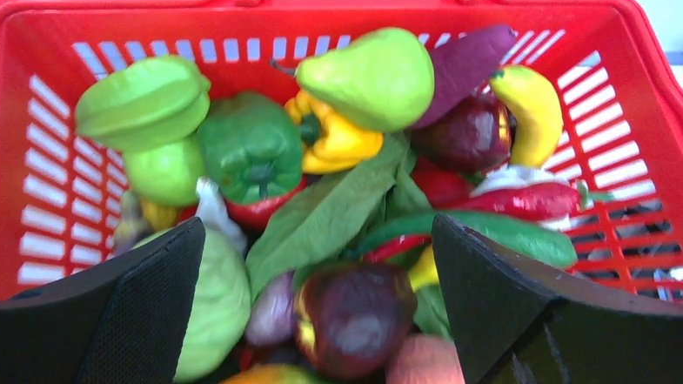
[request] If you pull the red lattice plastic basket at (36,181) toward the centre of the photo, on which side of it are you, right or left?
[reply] Right.
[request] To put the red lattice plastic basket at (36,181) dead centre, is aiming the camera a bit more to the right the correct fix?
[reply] No.
